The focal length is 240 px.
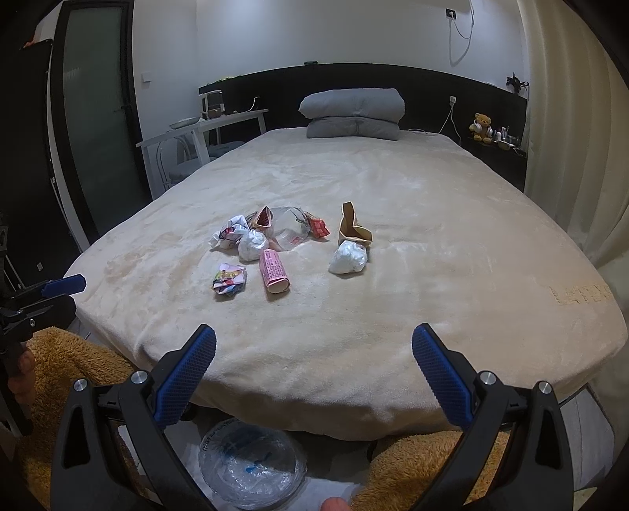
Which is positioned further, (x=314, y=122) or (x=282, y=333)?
(x=314, y=122)

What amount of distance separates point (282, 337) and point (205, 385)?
138 millimetres

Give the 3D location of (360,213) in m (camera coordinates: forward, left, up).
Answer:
(0.503, -0.106, 0.101)

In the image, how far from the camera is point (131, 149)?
3.968 ft

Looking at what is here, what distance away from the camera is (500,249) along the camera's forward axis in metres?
0.371

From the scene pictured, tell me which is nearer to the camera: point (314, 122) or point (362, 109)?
point (362, 109)

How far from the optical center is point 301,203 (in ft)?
1.816

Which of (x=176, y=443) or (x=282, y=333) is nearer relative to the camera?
(x=282, y=333)

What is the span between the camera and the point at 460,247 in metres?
0.387

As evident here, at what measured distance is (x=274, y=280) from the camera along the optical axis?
31.8 cm

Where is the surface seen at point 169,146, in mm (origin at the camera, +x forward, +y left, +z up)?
(1537, 1142, 921)

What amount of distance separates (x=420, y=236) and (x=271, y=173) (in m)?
0.557

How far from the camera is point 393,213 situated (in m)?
0.497

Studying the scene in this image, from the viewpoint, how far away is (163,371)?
6.9cm

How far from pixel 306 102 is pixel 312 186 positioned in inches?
44.21

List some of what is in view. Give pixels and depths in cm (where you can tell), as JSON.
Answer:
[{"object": "colourful crumpled wrapper", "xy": [229, 278], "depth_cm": 33.9}, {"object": "pink carton", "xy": [273, 271], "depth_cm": 32.6}, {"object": "chair", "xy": [184, 171], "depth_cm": 141.1}, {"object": "teddy bear", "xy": [482, 127], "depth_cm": 137.0}, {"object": "clear plastic bag", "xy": [289, 229]}]

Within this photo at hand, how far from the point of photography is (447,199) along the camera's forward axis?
1.813 feet

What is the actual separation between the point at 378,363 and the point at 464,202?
0.522 meters
